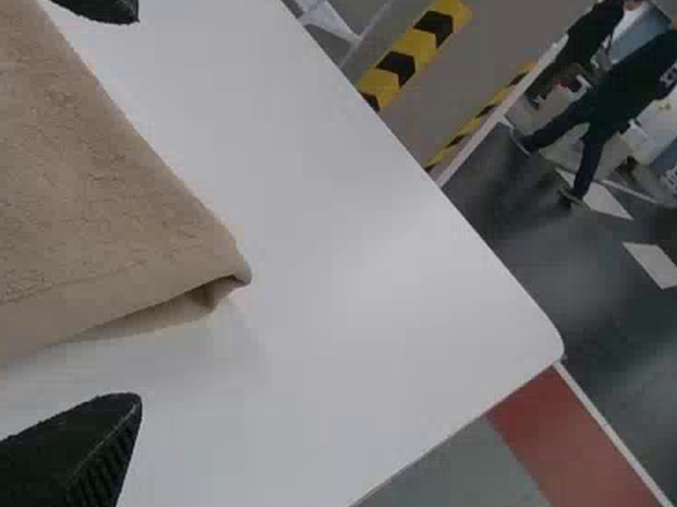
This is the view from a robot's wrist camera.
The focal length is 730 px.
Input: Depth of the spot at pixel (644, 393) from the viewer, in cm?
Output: ~371 centimetres
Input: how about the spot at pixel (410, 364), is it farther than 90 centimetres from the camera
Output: no
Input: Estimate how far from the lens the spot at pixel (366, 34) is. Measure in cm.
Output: ~242 centimetres
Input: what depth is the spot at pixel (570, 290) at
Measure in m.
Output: ~4.09 metres
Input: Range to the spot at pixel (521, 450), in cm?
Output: ~233 centimetres
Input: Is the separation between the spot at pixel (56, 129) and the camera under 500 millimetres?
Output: yes
